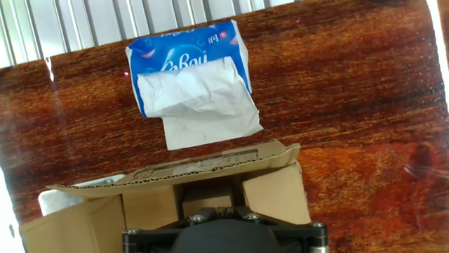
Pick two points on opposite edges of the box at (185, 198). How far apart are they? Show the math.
Actual span ≈ 24.7 cm
Edges: (22, 225), (301, 180)
Span in the image = √((301 − 22)² + (225 − 180)²) = 283 px
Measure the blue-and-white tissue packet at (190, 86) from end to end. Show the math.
Actual span ≈ 14.3 cm
Edges: (136, 97), (248, 76)
Span in the image = √((248 − 136)² + (97 − 76)²) = 114 px
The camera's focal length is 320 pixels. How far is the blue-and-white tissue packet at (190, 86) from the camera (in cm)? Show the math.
Depth = focal length × actual span ÷ span in the image = 320 × 14.3 ÷ 114 = 40.1 cm
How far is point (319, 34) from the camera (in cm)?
42.7
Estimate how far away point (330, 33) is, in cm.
42.6
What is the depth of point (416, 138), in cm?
43.2
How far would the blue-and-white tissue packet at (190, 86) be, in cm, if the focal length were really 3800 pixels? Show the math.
Depth = focal length × actual span ÷ span in the image = 3800 × 14.3 ÷ 114 = 476.7 cm
